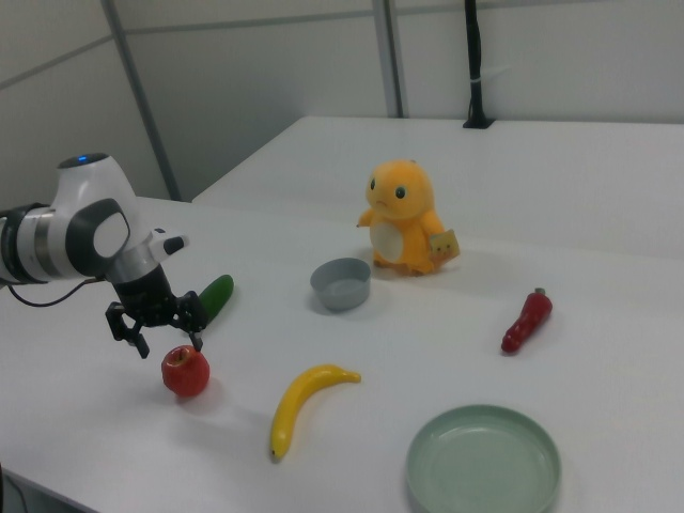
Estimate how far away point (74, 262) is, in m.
0.801
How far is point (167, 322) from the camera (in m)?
1.001
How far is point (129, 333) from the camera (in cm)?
102.5
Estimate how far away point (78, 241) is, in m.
0.797
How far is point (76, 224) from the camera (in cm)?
79.9
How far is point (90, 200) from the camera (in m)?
0.833
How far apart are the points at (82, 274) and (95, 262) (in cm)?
2.2
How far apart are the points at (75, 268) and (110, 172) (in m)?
0.143
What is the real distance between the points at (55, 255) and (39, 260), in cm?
2.6
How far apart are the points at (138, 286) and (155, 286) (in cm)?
2.6
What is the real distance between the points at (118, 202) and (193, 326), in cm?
24.0
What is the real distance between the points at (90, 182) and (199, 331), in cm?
30.5
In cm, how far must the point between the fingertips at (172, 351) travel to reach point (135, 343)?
6.0
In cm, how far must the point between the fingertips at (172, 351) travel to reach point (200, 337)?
6.1
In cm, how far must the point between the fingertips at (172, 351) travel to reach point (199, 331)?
6.3
